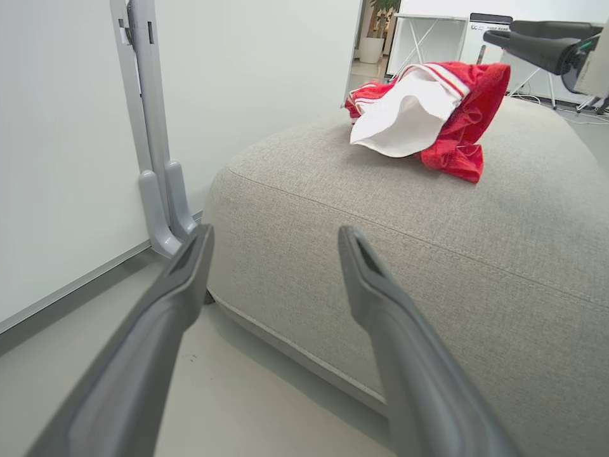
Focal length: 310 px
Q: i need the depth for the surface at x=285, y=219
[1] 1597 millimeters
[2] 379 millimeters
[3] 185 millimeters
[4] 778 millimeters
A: [2] 379 millimeters
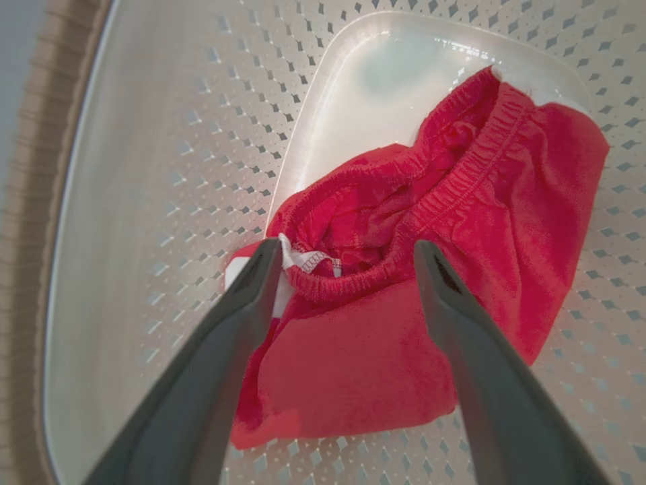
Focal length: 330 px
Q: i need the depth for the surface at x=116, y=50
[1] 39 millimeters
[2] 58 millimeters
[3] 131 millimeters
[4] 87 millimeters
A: [4] 87 millimeters
